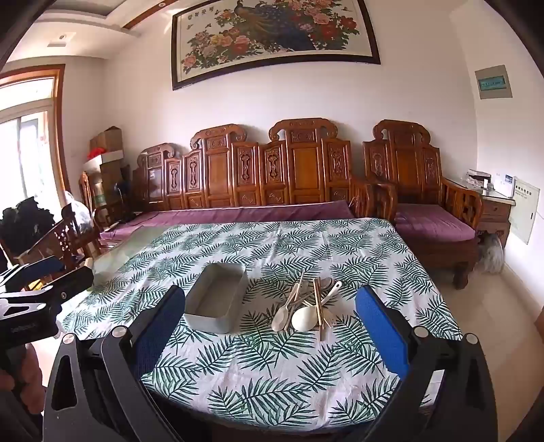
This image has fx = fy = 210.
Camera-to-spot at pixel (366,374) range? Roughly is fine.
11 in.

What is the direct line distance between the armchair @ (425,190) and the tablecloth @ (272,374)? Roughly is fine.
66 in.

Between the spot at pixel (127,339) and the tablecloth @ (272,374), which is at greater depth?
The tablecloth @ (272,374).

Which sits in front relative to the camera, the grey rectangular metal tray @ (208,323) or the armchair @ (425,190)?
The grey rectangular metal tray.

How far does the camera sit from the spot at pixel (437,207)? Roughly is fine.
48 in.

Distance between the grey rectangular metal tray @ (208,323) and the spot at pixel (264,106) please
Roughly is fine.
62 in.

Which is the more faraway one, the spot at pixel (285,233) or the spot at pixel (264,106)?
The spot at pixel (264,106).

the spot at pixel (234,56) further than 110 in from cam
No.

